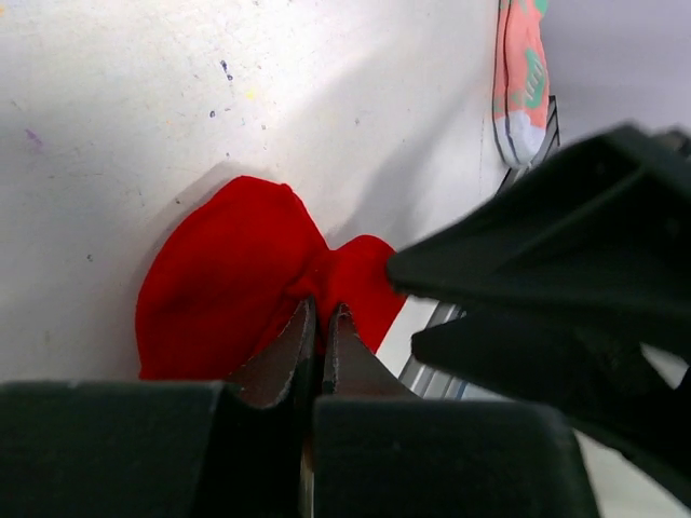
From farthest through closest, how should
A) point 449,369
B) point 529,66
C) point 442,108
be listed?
point 529,66, point 442,108, point 449,369

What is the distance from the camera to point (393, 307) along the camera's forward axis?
0.17 meters

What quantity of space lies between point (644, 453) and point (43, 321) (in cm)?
17.4

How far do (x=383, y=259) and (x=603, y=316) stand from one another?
0.08 m

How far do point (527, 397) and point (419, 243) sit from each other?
0.07 m

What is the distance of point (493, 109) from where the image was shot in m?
0.35

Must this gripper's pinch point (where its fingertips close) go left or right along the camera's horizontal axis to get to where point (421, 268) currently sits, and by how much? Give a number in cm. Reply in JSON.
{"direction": "right", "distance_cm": 3.1}

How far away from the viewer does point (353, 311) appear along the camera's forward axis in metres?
0.15

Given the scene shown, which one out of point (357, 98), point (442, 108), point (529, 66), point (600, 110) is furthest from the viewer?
point (600, 110)

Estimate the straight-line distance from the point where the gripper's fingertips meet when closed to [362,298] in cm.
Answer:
1.4

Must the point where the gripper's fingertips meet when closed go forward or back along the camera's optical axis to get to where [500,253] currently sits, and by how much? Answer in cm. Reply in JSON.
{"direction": "back", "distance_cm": 2.1}

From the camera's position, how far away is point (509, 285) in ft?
0.39

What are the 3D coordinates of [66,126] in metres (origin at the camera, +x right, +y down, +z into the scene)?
(-0.067, -0.032, 0.100)

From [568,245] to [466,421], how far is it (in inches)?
4.12

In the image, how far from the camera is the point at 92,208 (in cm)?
10.6

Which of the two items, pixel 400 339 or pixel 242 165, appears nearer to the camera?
pixel 242 165

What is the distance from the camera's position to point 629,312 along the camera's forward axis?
0.318 feet

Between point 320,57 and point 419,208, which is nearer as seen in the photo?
point 320,57

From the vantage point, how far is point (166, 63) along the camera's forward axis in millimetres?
120

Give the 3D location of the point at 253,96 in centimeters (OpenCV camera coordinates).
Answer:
(-3.2, -5.8, 14.7)

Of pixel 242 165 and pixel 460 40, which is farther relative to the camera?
pixel 460 40

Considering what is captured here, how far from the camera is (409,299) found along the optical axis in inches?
9.87

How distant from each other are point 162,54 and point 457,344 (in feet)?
0.47

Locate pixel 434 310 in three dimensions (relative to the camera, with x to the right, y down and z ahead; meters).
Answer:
(0.060, 0.032, 0.281)

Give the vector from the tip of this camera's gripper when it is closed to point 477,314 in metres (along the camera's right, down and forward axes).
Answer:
(0.062, 0.004, 0.027)

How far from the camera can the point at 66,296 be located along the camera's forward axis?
102 mm

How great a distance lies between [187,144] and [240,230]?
30 millimetres
